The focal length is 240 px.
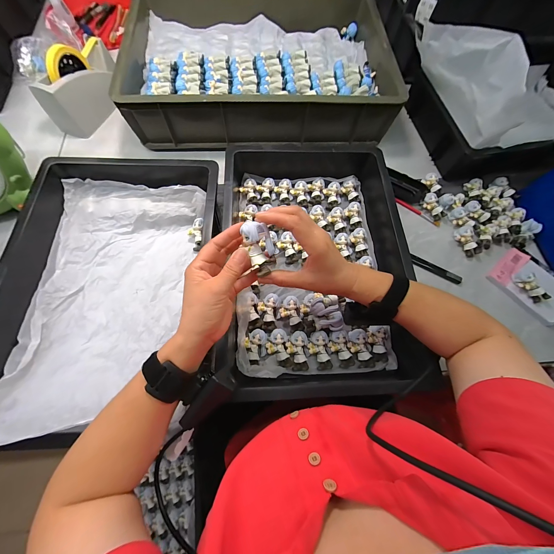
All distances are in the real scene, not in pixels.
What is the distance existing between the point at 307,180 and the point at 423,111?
0.312 meters

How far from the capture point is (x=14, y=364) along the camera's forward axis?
0.347 m

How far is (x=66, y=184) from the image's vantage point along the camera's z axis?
42.7cm

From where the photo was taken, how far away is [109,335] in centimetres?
39.2

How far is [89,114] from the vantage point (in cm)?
51.8

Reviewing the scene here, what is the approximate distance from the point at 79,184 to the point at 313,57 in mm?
603

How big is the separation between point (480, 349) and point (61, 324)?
0.599 meters

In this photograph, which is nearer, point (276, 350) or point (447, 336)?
point (447, 336)

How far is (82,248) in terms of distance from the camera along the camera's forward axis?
42.8 centimetres

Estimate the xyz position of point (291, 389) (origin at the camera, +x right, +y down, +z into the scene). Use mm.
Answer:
(20, 149, 314)

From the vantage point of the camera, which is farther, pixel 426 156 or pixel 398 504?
pixel 426 156

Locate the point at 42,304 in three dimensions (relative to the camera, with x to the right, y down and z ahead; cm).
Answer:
(-37.8, 4.4, 38.1)

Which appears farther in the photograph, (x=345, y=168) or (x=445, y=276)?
(x=345, y=168)

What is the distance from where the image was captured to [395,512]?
181 mm

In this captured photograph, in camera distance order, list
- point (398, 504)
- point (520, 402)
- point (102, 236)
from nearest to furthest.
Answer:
point (398, 504)
point (520, 402)
point (102, 236)

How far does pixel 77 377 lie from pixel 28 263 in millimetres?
197

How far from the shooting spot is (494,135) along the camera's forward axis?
420 millimetres

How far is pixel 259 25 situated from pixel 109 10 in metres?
0.459

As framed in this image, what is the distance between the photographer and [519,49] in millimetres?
386

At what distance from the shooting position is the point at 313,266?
0.881ft

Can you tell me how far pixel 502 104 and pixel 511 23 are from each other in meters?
0.291

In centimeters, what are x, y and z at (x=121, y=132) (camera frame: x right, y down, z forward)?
(-35.4, -33.0, 54.1)

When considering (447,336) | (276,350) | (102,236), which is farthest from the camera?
(102,236)
